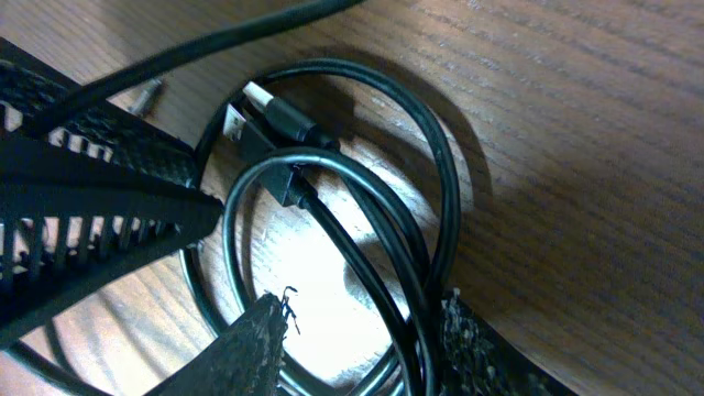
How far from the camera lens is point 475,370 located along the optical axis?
0.203 feet

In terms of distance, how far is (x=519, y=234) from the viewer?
0.293 feet

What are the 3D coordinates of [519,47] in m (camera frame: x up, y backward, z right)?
(0.035, -0.084, 0.041)

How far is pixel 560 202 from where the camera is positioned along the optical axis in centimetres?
8.5

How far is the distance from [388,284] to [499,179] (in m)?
0.044

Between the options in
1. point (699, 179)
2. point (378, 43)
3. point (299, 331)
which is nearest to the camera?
point (699, 179)

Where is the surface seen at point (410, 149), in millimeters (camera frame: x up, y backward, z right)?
(13, -99, 17)

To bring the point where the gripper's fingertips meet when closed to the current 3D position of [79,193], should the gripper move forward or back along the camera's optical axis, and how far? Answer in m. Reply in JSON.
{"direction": "back", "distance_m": 0.020}

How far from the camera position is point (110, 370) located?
186 mm

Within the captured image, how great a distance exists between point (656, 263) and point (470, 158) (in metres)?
0.046

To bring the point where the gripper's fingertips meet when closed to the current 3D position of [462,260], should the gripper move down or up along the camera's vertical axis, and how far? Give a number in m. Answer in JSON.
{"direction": "up", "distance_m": 0.018}

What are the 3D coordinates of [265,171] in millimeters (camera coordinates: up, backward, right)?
(7, -106, -25)

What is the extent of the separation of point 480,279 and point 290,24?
9.3 centimetres

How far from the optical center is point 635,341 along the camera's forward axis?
0.081 m

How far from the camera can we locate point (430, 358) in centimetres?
8.6

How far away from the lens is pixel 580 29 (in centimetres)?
7.8

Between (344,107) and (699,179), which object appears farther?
(344,107)

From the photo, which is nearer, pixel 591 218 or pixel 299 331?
pixel 591 218

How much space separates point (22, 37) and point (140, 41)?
93 millimetres

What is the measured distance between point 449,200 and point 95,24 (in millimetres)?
168

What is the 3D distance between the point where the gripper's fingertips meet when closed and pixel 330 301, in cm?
2.4

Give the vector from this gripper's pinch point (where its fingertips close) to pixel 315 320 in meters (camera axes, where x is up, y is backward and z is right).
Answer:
(-0.008, -0.027, -0.011)

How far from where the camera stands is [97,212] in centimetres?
8.1

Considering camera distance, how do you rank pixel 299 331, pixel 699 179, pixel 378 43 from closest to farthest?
pixel 699 179
pixel 378 43
pixel 299 331

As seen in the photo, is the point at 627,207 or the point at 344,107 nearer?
the point at 627,207

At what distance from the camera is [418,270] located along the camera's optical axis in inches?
3.60
